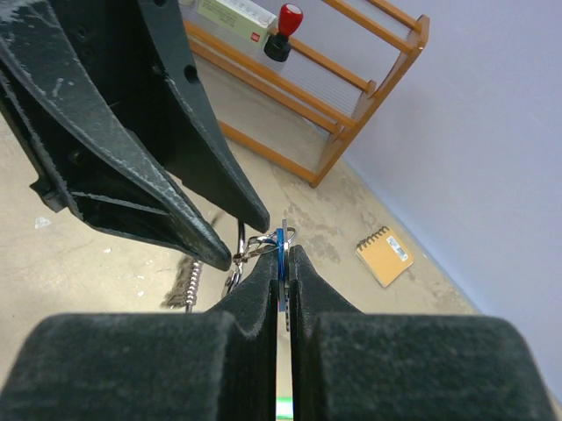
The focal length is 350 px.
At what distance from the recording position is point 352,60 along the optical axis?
64.9cm

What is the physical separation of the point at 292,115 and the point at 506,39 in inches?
15.56

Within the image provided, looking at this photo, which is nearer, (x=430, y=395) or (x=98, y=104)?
(x=430, y=395)

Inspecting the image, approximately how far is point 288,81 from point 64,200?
42.7cm

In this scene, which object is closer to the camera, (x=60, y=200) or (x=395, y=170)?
(x=60, y=200)

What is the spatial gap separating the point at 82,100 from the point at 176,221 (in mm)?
57

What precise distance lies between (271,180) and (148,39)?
0.478 metres

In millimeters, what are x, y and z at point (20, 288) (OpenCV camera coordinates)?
(-297, 83, 380)

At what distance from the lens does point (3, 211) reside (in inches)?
16.35

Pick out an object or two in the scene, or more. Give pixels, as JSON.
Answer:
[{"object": "small metal chain", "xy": [188, 287]}]

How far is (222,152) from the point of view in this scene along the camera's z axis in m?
0.162

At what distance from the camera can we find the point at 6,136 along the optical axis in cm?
46.7

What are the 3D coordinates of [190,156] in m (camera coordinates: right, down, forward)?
(-0.049, -0.029, 0.173)

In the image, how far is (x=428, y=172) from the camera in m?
0.649

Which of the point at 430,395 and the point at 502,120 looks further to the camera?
the point at 502,120

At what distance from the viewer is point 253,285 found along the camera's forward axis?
97 mm

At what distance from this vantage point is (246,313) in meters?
0.076

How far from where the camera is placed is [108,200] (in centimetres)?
15.7
